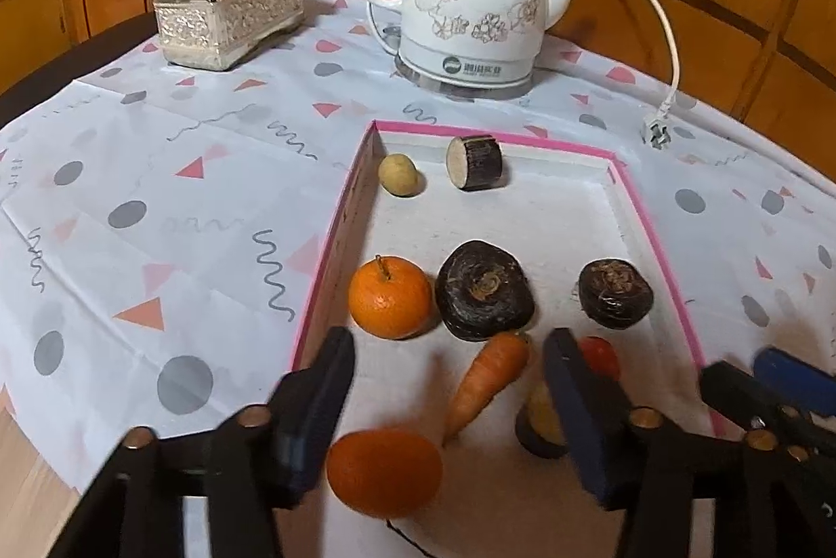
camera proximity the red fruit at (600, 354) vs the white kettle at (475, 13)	the red fruit
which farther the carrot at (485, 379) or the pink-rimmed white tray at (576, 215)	the pink-rimmed white tray
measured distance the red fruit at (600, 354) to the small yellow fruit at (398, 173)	0.160 m
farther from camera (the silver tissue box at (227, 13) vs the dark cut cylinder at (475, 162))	the silver tissue box
